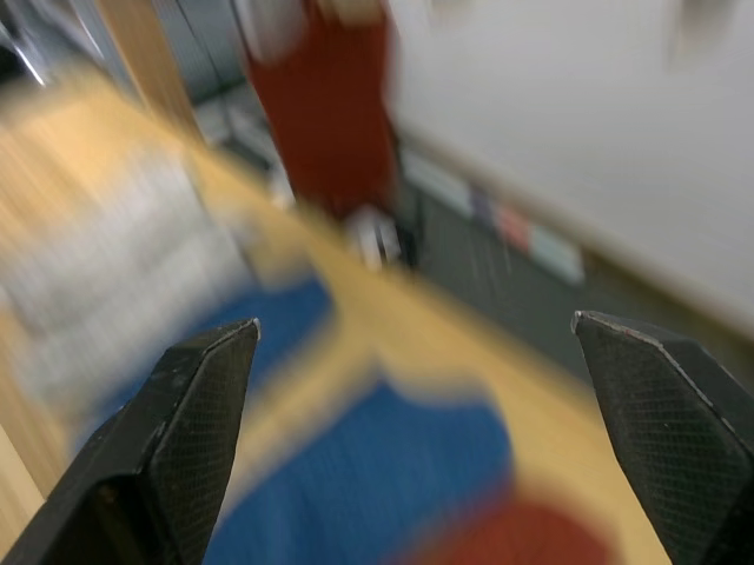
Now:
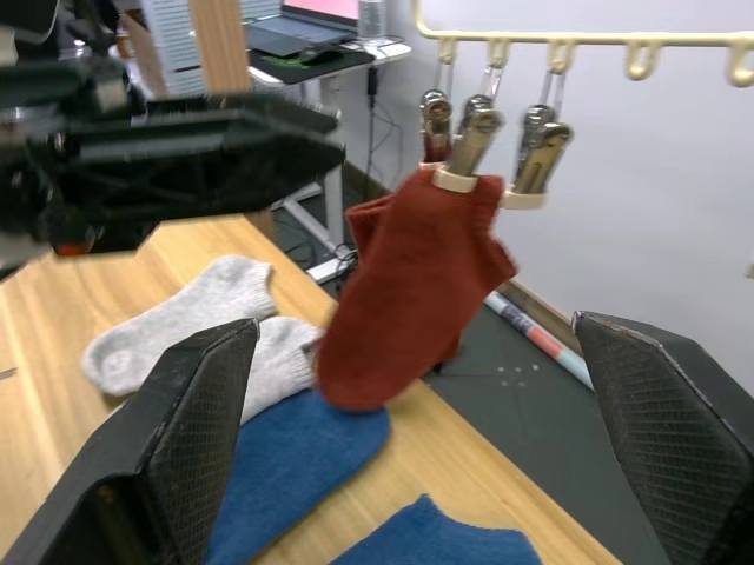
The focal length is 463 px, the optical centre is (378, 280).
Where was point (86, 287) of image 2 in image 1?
[6, 229]
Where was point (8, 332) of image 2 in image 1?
out of view
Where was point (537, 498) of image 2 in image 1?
[499, 368]
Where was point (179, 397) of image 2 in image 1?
on the gripper
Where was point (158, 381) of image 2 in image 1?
on the gripper
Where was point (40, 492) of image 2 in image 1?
out of view
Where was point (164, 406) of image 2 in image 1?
on the gripper
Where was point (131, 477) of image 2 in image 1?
on the gripper
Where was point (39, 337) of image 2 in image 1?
out of view
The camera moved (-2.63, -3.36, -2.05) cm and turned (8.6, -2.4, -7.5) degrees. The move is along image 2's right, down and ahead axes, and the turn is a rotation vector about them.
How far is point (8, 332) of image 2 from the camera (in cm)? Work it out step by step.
In image 1: out of view, so can't triangulate
Depth ≈ 41.2 cm
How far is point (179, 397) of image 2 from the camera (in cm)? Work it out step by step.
In image 1: it moves with the camera, so can't triangulate
Depth ≈ 6.8 cm
